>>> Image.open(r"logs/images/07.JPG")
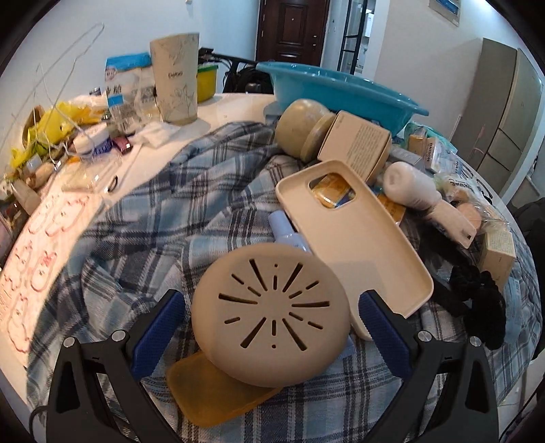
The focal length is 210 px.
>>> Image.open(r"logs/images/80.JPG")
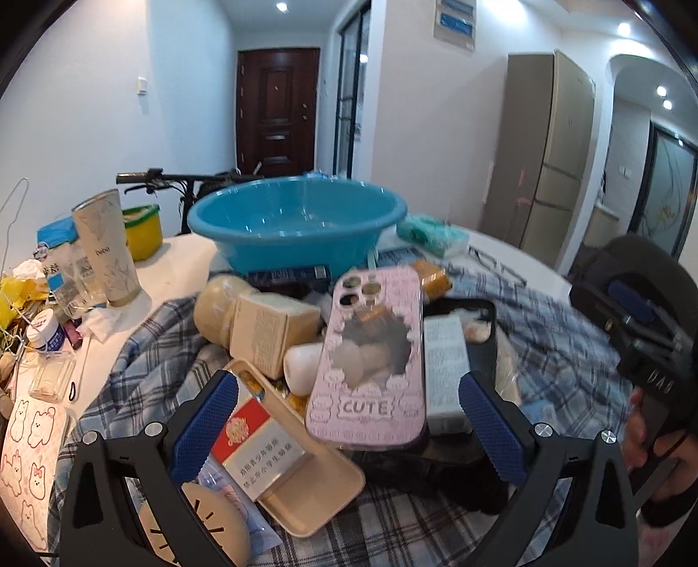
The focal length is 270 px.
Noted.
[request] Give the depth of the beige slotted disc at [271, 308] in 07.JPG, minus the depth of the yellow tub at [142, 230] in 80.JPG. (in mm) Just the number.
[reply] -285
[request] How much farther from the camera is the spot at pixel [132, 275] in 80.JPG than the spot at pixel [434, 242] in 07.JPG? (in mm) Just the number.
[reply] 142
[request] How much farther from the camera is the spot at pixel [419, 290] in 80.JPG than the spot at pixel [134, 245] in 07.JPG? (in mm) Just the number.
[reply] 75
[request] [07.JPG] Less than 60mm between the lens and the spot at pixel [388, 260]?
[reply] No.
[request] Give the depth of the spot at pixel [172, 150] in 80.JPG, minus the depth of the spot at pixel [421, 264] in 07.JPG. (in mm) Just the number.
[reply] 1097
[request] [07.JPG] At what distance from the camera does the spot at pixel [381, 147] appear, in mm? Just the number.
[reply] 161
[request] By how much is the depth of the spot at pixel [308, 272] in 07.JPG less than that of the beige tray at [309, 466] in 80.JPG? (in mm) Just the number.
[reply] 50
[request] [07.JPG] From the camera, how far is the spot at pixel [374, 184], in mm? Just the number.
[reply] 194
